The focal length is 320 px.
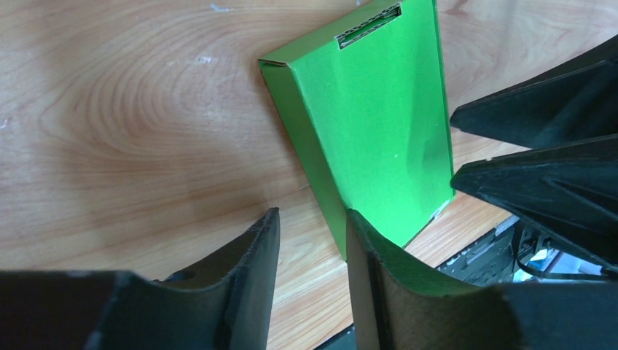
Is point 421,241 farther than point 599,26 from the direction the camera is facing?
No

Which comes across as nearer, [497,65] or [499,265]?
[497,65]

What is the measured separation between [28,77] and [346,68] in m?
0.100

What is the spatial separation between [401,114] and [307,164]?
1.96 inches

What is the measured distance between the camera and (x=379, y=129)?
0.465 feet

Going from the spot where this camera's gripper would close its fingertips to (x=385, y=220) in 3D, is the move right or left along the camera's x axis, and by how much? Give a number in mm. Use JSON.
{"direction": "right", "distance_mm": 38}

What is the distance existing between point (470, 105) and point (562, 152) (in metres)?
0.059

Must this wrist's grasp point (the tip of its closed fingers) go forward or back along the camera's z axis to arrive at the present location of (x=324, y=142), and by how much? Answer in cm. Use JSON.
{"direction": "back", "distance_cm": 2.3}

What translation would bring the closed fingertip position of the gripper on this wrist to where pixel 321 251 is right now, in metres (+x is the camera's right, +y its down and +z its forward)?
(0.006, 0.026, 0.034)

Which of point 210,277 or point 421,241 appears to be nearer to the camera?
point 210,277

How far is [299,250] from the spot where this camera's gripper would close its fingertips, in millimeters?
32

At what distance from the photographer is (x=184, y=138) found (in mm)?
119

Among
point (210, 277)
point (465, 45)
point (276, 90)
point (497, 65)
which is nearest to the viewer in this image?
point (210, 277)

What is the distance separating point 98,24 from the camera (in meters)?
0.094

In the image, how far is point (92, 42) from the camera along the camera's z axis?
0.095 metres

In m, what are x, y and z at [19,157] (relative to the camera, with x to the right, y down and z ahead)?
(-0.088, -0.006, 0.093)

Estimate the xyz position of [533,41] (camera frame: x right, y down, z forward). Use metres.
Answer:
(0.182, -0.114, 0.260)

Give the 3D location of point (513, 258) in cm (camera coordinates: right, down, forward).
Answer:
(23.8, 9.7, 37.5)

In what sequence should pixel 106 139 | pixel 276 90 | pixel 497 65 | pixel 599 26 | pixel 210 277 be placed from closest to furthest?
pixel 210 277
pixel 106 139
pixel 276 90
pixel 497 65
pixel 599 26

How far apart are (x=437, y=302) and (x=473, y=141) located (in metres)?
0.238

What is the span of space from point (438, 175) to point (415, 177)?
21 millimetres

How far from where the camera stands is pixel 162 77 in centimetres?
10.9

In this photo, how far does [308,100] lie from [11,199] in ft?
0.324

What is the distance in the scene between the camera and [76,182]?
10.3 cm

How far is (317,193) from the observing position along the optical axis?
0.517 feet

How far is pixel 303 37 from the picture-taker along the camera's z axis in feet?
0.432

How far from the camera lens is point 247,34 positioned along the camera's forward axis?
0.122 metres
